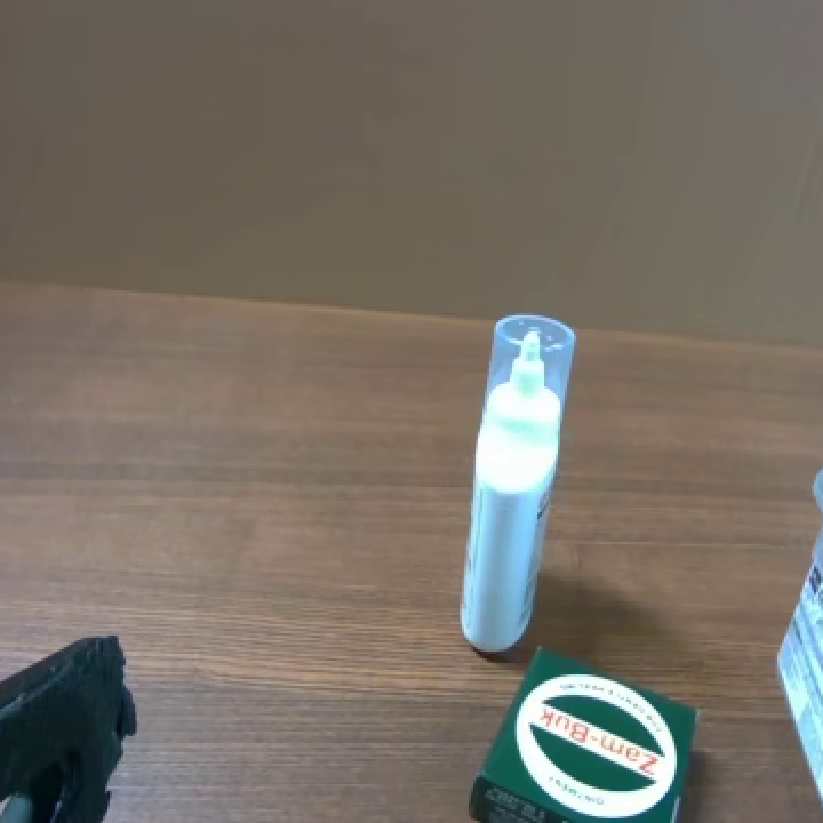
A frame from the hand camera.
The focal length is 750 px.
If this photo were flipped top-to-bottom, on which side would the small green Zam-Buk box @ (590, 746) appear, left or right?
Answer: Right.
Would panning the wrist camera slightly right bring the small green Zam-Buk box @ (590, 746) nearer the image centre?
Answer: Yes.
